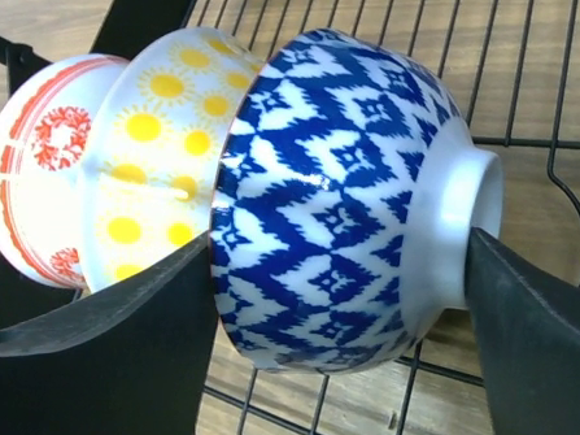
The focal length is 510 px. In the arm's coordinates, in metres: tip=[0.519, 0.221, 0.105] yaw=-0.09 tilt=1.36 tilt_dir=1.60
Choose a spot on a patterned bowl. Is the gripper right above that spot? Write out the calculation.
Patterned bowl: pixel (356, 183)
Where the gripper would land: (343, 241)
Offset right in the picture ≈ 0.019 m
Offset up in the picture ≈ 0.003 m
Picture right, in the arm's axes = (cos(yaw), sin(yaw)) = (cos(-0.09), sin(-0.09)) = (0.996, -0.090)
Picture up, in the arm's axes = (-sin(yaw), cos(yaw)) = (0.090, 0.996)
Move = offset right · picture right + offset up · picture up = 0.019 · (0.996, -0.090) + 0.003 · (0.090, 0.996) = (0.019, 0.001) m
Goal = tip + move = (0.519, 0.221) + (0.019, 0.001) = (0.538, 0.222) m
Distance to move = √(0.019² + 0.001²) = 0.019 m
Lined up (within 0.02 m)? 0.019 < 0.02, so yes
